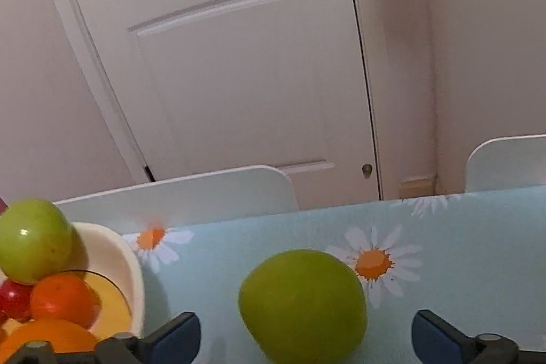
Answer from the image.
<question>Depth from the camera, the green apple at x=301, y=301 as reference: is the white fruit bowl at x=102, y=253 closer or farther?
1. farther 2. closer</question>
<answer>1</answer>
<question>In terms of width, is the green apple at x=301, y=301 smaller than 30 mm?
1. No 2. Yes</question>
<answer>1</answer>
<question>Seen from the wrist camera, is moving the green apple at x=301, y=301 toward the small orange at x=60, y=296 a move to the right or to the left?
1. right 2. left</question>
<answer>2</answer>
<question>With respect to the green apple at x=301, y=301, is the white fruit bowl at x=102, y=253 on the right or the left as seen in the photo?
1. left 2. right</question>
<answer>1</answer>
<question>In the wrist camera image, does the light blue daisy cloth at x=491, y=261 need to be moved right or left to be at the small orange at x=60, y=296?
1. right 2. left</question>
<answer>2</answer>
